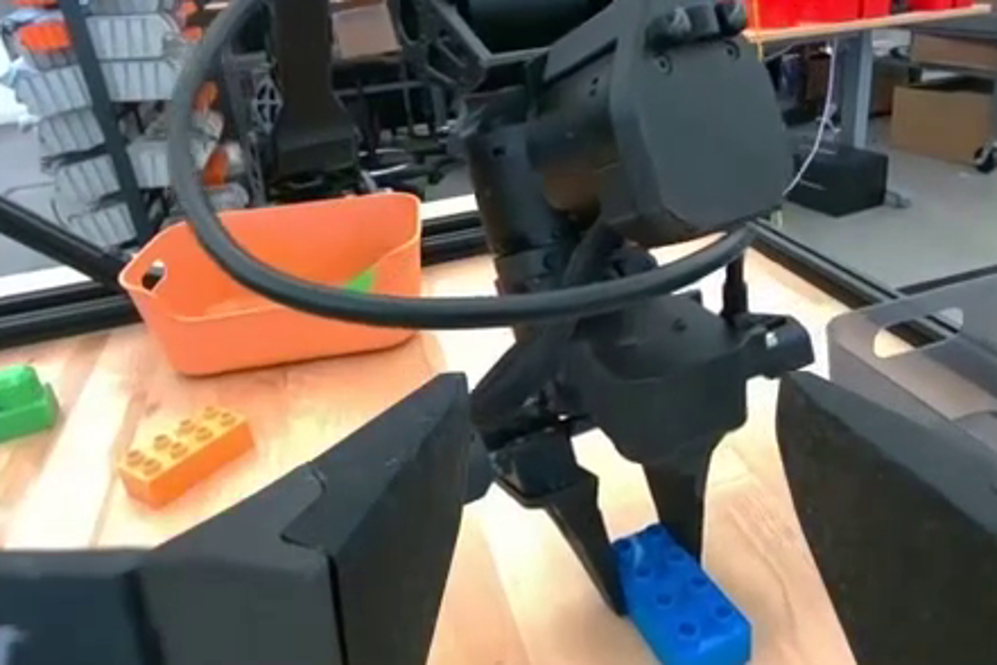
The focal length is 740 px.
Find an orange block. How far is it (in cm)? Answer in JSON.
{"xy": [163, 467], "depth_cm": 38.9}
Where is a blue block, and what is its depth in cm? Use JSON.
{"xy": [690, 623], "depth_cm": 27.5}
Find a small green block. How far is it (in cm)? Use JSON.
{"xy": [28, 419], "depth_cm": 46.3}
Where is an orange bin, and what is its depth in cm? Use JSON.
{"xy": [344, 240], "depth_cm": 57.7}
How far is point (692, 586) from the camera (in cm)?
29.2
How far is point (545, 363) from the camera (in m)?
0.259
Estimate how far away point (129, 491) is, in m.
0.397
